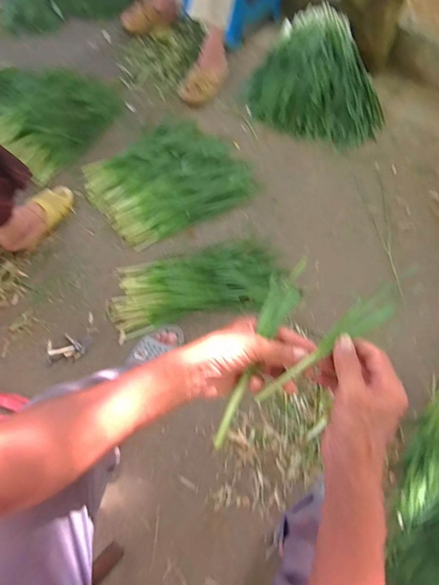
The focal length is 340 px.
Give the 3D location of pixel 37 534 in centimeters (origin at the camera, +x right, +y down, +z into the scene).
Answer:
(-19.0, 25.3, 36.2)

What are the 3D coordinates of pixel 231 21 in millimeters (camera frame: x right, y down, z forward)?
(41, -950, 1210)

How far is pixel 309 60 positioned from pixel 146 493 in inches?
55.48

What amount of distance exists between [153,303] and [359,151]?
871 millimetres

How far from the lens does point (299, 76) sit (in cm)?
119.2

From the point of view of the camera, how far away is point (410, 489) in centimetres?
78.4

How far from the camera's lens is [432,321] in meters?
0.970

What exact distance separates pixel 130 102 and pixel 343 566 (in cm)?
142.2

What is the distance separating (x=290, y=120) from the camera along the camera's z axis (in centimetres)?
121.4

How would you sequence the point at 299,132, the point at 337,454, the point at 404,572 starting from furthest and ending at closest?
the point at 299,132 > the point at 404,572 > the point at 337,454

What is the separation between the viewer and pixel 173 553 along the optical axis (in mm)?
747

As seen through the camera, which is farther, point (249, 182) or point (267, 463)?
point (249, 182)

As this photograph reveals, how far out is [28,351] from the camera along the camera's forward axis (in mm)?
897

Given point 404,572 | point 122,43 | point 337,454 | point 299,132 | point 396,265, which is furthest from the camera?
point 122,43

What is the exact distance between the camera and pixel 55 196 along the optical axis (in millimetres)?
1037

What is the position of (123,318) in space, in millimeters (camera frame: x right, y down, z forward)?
(-257, 71, 929)

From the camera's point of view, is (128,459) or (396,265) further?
(396,265)

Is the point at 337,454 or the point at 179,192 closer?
the point at 337,454

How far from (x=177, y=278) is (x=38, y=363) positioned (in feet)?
1.357

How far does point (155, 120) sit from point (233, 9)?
17.77 inches

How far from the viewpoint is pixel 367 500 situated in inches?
11.67

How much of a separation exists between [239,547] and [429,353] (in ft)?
2.240

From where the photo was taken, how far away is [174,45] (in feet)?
4.599
